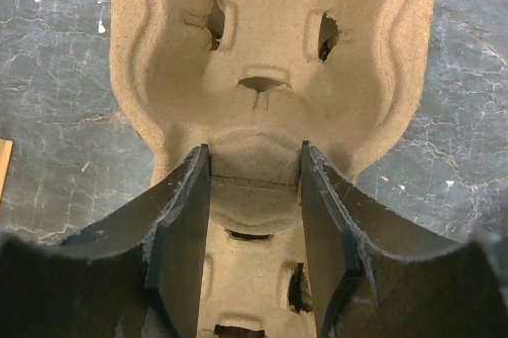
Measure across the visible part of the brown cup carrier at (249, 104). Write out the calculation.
Real span ≈ 9.8 cm
Opposite edges: (120, 104), (417, 104)
Span in pixels = 417 - 120 = 297 px
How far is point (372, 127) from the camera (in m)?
0.148
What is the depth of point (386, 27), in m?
0.143
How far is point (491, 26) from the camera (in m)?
0.251
